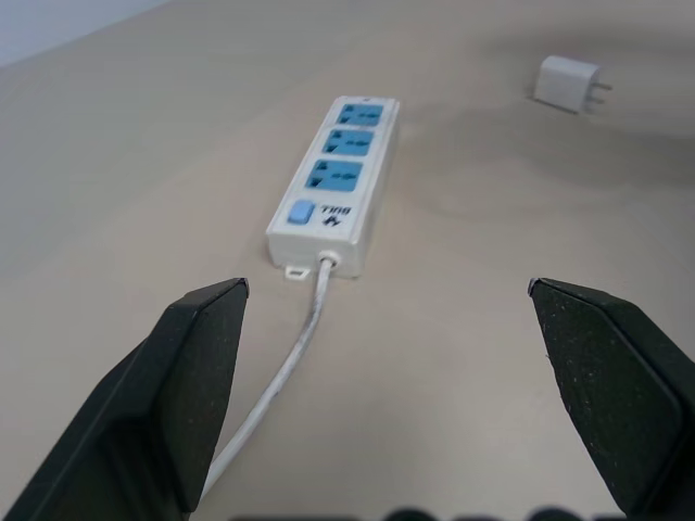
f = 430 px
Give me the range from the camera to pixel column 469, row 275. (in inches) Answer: 9.9 in.
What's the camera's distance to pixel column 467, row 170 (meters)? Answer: 0.320 m.
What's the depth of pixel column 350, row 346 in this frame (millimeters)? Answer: 224 mm.
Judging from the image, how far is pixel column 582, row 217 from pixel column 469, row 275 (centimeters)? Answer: 9.6 cm.
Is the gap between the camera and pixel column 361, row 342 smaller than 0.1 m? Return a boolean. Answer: False
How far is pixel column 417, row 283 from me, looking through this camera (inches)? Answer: 9.8 in.
